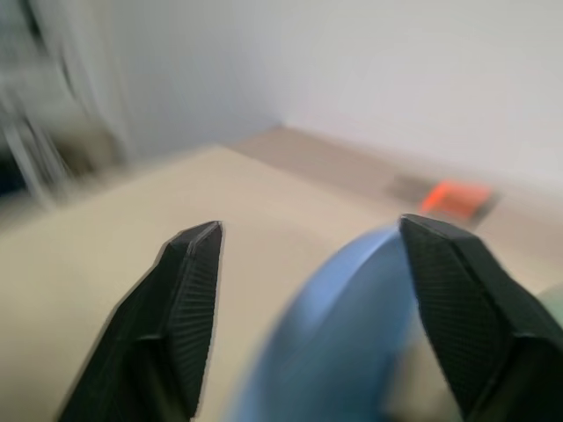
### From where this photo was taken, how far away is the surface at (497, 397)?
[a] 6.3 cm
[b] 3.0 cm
[a]

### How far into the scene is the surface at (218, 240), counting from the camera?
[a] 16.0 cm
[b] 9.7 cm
[b]

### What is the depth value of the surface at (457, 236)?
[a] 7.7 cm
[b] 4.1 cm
[a]

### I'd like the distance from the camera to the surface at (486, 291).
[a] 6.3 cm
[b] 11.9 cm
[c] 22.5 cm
[a]

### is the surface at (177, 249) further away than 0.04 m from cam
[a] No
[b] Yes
[b]

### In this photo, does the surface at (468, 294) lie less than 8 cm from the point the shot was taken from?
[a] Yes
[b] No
[a]

